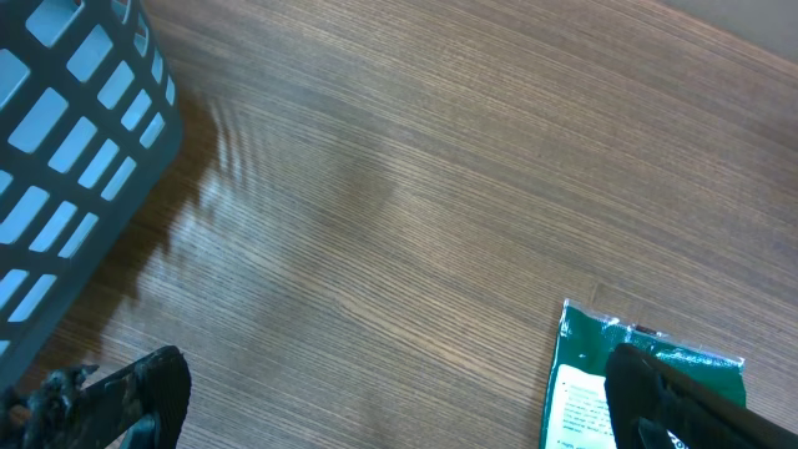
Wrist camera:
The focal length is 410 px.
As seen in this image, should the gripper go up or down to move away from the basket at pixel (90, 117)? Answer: down
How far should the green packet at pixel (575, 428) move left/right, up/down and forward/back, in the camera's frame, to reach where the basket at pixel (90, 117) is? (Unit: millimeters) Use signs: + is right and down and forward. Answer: [-255, -179, -71]
